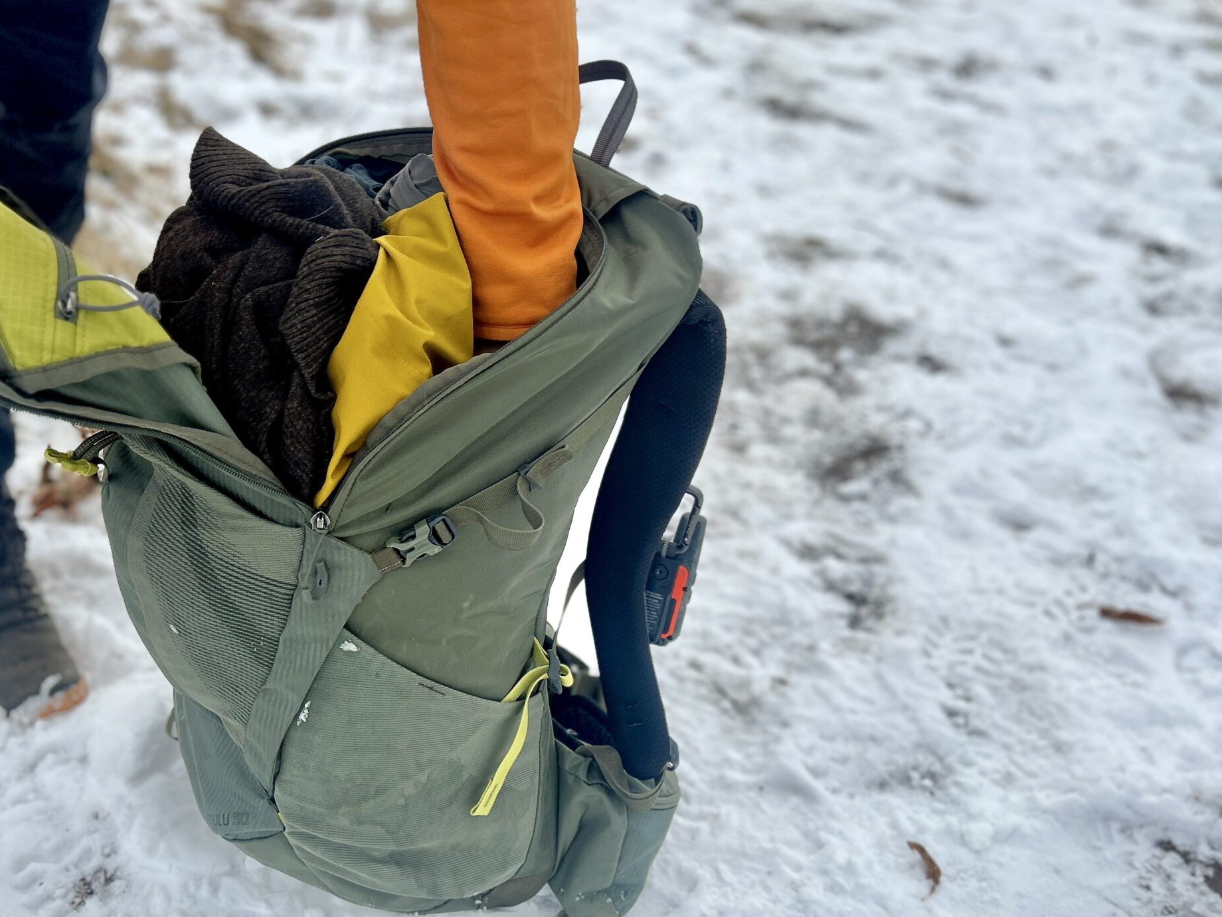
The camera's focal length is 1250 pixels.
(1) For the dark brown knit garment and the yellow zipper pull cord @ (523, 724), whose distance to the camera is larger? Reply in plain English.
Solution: The yellow zipper pull cord, it's more distant.
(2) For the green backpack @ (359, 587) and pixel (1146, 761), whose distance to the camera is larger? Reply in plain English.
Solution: Pixel (1146, 761), it's more distant.
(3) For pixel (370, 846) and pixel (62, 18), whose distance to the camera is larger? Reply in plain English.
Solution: Pixel (62, 18), it's more distant.
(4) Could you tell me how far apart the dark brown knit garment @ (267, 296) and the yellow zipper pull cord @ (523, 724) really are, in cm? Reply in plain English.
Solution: Looks like 35.1 cm.
